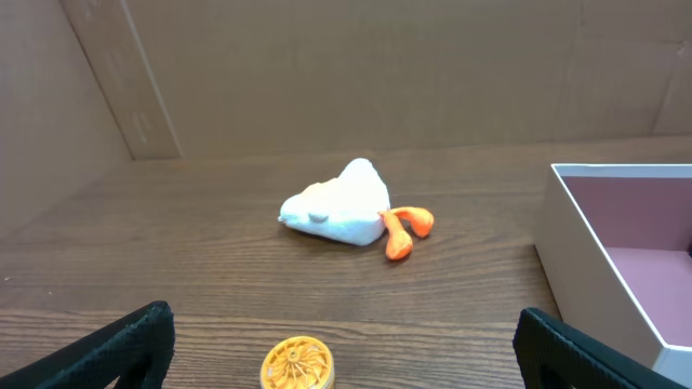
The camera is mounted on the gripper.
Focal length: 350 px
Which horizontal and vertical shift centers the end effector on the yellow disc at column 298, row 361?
3.4 cm to the left / 14.1 cm down
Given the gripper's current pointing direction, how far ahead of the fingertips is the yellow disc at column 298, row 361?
9.9 cm
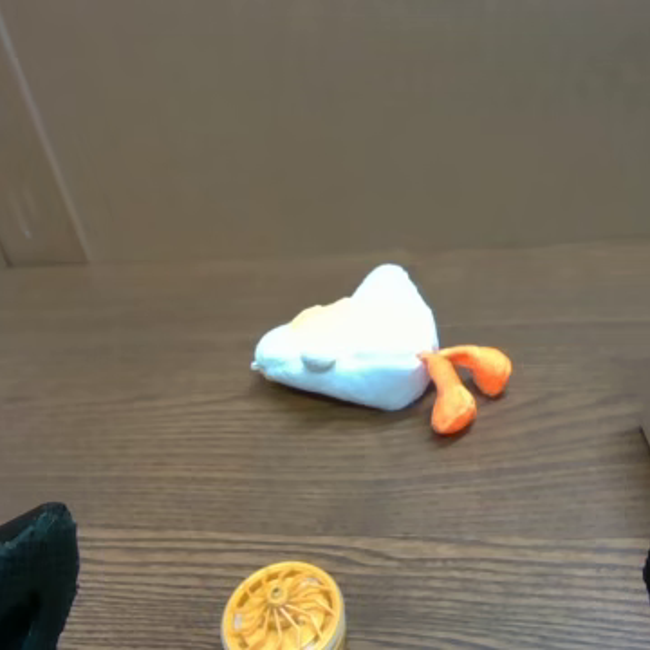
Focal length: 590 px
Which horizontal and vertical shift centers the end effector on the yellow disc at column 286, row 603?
3.4 cm to the left / 14.1 cm down
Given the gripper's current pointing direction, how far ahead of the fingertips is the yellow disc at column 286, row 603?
9.9 cm
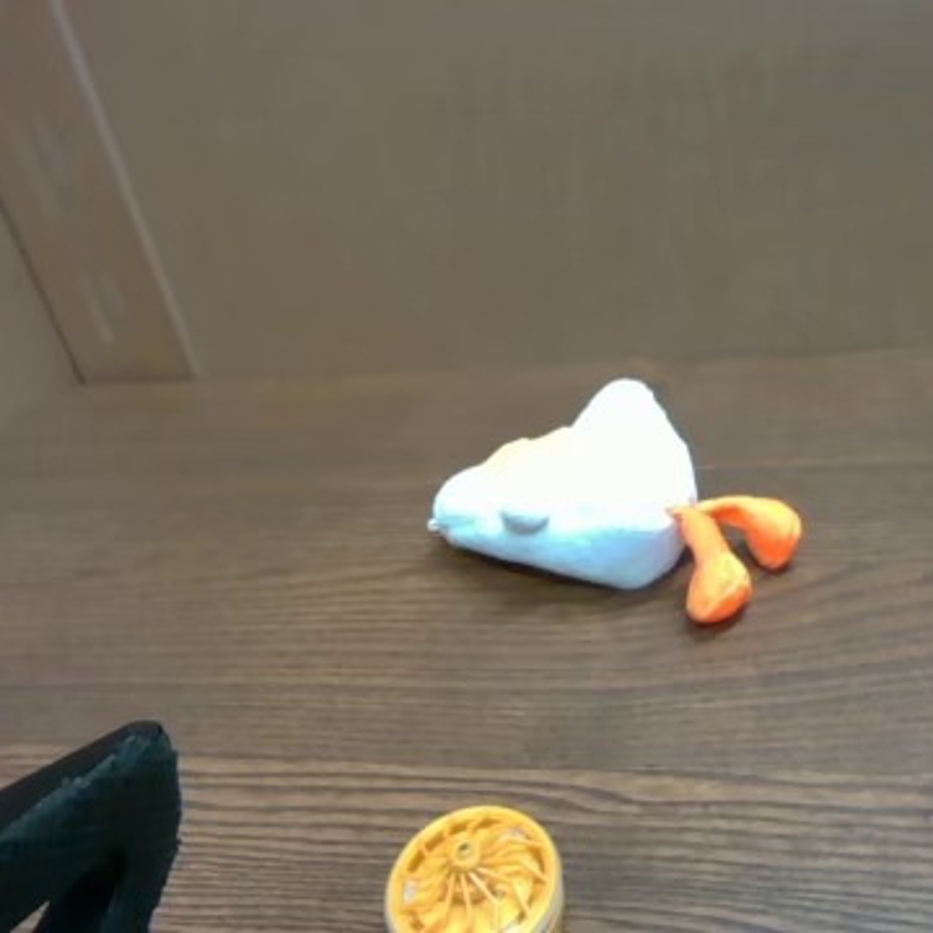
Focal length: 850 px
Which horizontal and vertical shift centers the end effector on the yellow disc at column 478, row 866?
3.4 cm to the left / 14.1 cm down
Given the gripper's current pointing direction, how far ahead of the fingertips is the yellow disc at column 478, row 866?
9.9 cm
